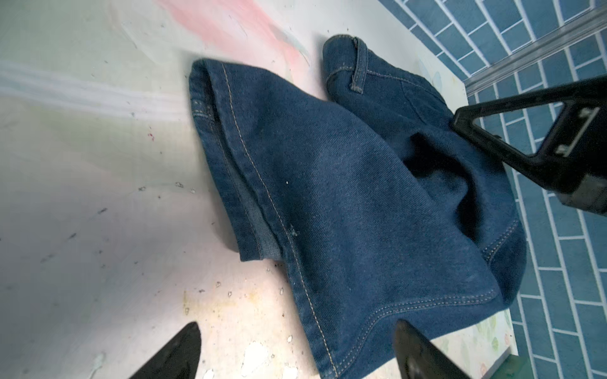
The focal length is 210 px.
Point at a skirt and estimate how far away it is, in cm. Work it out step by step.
Position in the image: (328, 196)
Edges: (235, 234), (478, 149)
Size in pixels = sqrt((478 - 235)^2 + (234 - 149)^2) = 257 px
Physical size ≈ 20.5 cm
Distance = focal length * physical size / size in pixels = 210 * 20.5 / 257 = 16.8 cm
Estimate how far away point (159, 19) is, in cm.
15.3
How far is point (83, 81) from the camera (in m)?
0.124
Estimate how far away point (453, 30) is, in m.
0.485
